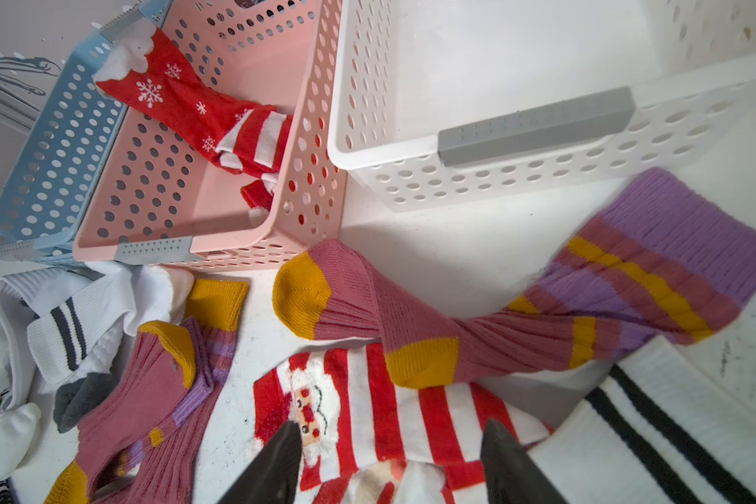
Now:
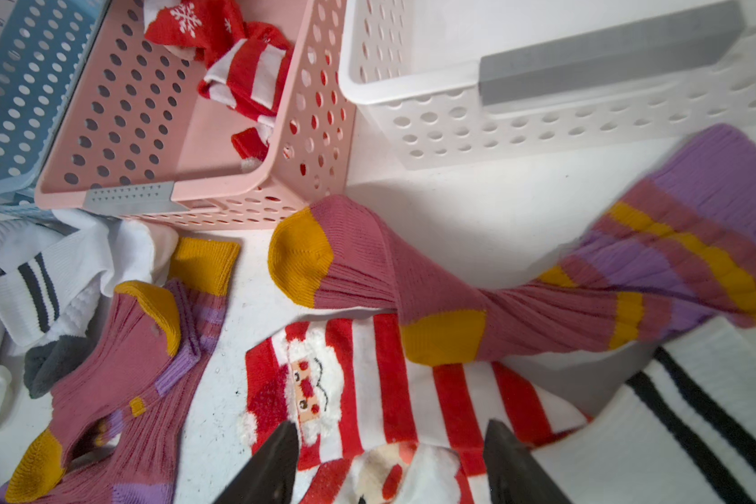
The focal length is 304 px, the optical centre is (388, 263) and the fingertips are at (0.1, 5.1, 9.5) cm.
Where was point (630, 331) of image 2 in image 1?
[586, 352]
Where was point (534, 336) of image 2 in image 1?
[502, 359]
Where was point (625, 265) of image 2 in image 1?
[579, 292]
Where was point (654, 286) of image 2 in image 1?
[607, 310]
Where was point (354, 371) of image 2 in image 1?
[349, 396]
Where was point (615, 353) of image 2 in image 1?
[577, 371]
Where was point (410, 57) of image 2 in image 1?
[394, 114]
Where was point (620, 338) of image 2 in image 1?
[578, 358]
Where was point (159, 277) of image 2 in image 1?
[176, 316]
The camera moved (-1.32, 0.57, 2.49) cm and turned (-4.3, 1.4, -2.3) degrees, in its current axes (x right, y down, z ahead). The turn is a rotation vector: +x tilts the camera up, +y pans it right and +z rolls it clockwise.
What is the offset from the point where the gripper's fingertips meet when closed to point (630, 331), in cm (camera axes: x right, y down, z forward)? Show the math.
Match in image 1: (586, 352)
Lens distortion: small
Without the rotation = (586, 352) rotated by (4.3, -1.4, 2.3) degrees = (569, 334)
Disparity in x = 569 − 630 = -61 px
Pixels from centre = 569 − 388 = 181 px
Depth = (focal length × move right − pixels from centre × move ahead) ÷ disparity = (304 × (-1.32) − 181 × 2.49) ÷ (-61) = (-401.28 − 450.69) ÷ (-61) = -851.97 ÷ (-61) = 14.0 cm
Right of the camera = (x − centre x) × depth ÷ focal length = (630 − 388) × 14.0 ÷ 304 = 11.1 cm
Down from the camera = (y − centre y) × depth ÷ focal length = (331 − 263) × 14.0 ÷ 304 = 3.1 cm
From the fingertips = (right, down, depth) − fingertips = (11.1, 3.1, 14.0) − (0.1, 5.1, 9.5) = (11.0, -2.0, 4.5) cm
Between the fingers? no
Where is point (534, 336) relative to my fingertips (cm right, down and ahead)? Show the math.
Match in image 1: (502, 359)
Lens distortion: small
Without the rotation = (502, 359) rotated by (4.3, -1.4, 2.3) degrees = (488, 338)
Disparity in x = 488 − 534 = -46 px
Pixels from centre = 488 − 388 = 100 px
Depth = (focal length × move right − pixels from centre × move ahead) ÷ disparity = (304 × (-1.32) − 100 × 2.49) ÷ (-46) = (-401.28 − 249) ÷ (-46) = -650.28 ÷ (-46) = 14.1 cm
Right of the camera ≈ 6.8 cm
Down from the camera ≈ 3.2 cm
From the fingertips = (right, down, depth) − fingertips = (6.8, 3.2, 14.1) − (0.1, 5.1, 9.5) = (6.7, -1.9, 4.6) cm
Between the fingers? no
